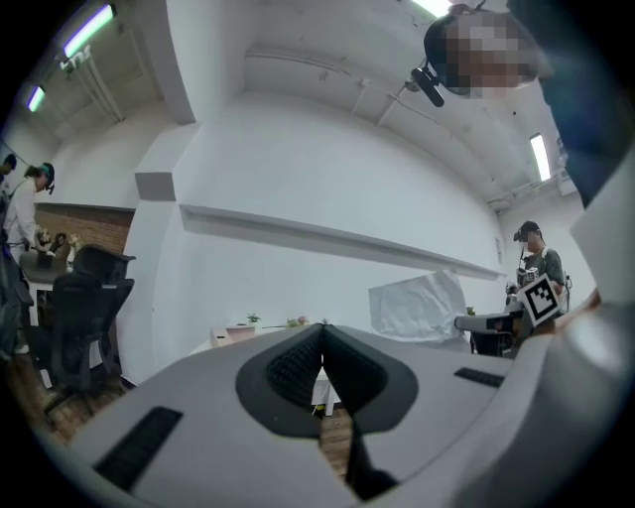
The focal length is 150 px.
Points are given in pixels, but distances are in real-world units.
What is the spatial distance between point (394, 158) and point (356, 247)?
1184 mm

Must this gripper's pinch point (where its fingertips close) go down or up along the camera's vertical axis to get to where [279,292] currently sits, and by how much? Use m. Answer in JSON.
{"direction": "down", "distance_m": 0.226}

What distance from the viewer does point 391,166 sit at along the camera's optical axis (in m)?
1.38

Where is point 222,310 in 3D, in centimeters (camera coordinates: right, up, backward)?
(-67.5, -39.9, -90.1)

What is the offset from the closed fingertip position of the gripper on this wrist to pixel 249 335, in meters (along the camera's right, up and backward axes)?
(-0.374, -0.381, -0.573)

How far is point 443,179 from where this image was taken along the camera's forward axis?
1.69 meters

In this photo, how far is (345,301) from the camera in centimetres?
112.7

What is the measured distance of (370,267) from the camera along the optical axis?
123.8cm

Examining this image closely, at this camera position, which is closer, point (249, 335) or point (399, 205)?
point (249, 335)

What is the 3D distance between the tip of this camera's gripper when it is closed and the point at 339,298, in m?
1.06

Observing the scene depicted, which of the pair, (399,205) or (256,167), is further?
(399,205)

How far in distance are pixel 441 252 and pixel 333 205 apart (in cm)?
125.4

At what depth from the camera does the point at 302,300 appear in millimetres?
1050

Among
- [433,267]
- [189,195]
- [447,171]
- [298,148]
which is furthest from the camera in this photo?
[447,171]

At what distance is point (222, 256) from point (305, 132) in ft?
4.30

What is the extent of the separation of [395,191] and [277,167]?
1.10 metres

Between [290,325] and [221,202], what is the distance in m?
0.95

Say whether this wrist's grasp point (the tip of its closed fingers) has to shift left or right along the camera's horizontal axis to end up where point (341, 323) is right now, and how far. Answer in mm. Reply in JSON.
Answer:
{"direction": "right", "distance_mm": 163}

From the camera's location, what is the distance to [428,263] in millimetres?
1433

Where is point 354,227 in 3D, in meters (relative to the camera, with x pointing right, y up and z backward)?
(0.264, 0.191, -1.099)

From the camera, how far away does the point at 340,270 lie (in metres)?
1.17

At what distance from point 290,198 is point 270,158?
41.2 centimetres

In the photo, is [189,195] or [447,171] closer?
[189,195]

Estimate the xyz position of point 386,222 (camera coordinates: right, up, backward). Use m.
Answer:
(0.567, 0.258, -1.193)

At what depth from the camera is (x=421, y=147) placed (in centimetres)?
169.2

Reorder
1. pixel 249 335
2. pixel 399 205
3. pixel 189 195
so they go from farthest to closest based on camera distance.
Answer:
pixel 399 205, pixel 189 195, pixel 249 335

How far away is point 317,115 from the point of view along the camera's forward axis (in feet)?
4.21
